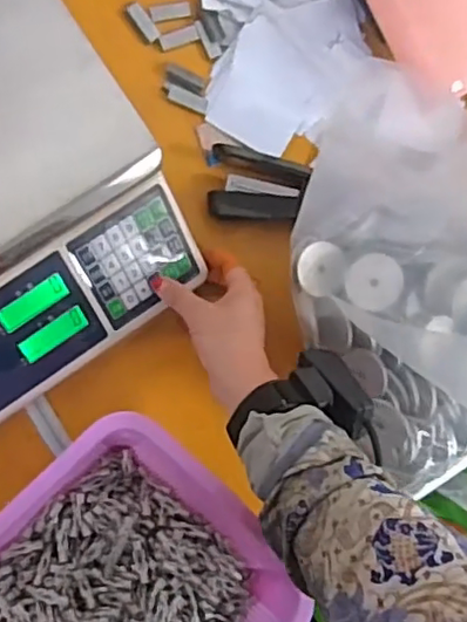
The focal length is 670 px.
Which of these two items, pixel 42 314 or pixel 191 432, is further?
pixel 191 432

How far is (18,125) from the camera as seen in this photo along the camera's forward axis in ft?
1.538

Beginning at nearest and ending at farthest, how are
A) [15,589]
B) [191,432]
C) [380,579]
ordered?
[380,579], [15,589], [191,432]

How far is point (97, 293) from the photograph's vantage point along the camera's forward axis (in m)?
0.521

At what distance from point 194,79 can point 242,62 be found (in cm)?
4.4

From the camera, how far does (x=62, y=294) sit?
50.8 cm

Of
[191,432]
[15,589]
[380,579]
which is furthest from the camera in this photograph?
[191,432]

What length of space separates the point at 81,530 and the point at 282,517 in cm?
17.3

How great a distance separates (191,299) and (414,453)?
212 millimetres

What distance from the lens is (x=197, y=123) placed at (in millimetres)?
615

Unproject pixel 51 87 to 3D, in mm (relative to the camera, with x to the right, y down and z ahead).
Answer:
(-130, -153, 478)

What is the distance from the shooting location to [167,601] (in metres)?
0.486

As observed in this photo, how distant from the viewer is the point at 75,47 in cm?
48.6

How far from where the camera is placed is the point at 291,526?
0.415m

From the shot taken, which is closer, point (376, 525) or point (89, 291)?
point (376, 525)

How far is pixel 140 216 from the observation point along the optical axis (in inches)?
20.45

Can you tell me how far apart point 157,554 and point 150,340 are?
187 mm

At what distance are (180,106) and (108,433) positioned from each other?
29.9 cm

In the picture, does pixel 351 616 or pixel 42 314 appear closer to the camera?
pixel 351 616

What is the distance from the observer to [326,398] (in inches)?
18.20

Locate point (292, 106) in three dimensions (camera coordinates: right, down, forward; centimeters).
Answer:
(4.6, -17.2, 61.5)

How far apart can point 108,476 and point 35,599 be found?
0.110 metres

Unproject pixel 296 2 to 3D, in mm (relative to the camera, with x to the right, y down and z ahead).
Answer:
(49, -263, 634)
